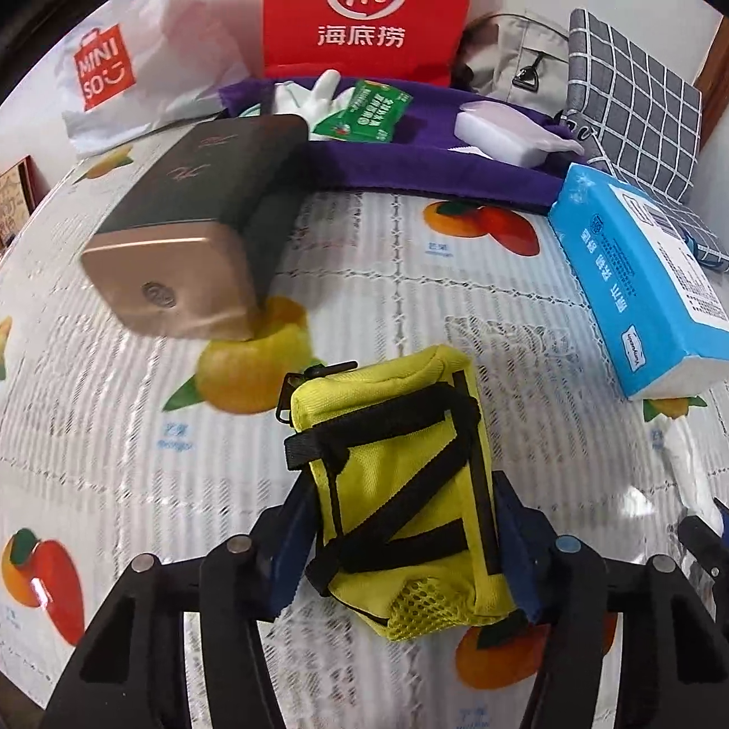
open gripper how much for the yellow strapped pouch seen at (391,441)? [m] My estimate is 0.054 m.
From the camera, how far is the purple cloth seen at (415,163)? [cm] 18.9 cm from the camera.
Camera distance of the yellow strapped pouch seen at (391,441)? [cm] It's roughly 11.2 cm from the lens.
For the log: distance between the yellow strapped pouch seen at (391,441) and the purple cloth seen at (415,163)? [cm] They're about 18.1 cm apart.
